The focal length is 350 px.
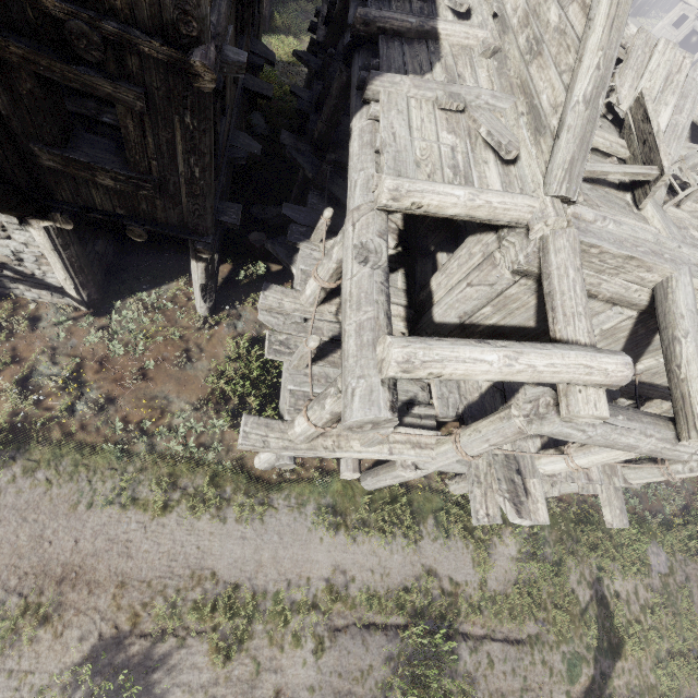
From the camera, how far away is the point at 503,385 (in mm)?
6988

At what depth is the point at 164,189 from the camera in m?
5.02

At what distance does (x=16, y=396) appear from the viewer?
6.42 m

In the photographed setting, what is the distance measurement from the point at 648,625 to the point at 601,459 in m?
7.49

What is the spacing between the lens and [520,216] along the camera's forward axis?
463cm

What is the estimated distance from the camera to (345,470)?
17.7 feet

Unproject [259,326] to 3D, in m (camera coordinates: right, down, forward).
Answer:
(-2.20, -0.55, 8.52)

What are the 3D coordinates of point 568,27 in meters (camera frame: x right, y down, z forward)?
(3.01, -4.40, 4.79)

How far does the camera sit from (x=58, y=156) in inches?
173

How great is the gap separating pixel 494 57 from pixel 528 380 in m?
6.13

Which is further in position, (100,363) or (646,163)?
(100,363)

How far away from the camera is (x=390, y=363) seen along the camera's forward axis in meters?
3.25

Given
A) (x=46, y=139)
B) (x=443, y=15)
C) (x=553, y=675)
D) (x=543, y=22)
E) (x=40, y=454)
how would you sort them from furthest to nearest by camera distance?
(x=553, y=675)
(x=443, y=15)
(x=40, y=454)
(x=543, y=22)
(x=46, y=139)

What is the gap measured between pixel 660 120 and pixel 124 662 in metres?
12.7

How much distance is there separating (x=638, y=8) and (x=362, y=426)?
58382 millimetres

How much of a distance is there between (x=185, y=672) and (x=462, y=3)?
494 inches

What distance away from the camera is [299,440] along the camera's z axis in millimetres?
5129

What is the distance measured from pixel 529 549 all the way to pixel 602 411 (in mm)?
6789

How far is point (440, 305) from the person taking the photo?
5.98m

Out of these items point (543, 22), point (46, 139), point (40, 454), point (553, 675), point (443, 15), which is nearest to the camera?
point (46, 139)

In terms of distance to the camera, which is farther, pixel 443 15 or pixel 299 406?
pixel 443 15

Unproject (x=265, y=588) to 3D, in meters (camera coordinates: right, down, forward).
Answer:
(-1.53, 4.40, 6.41)
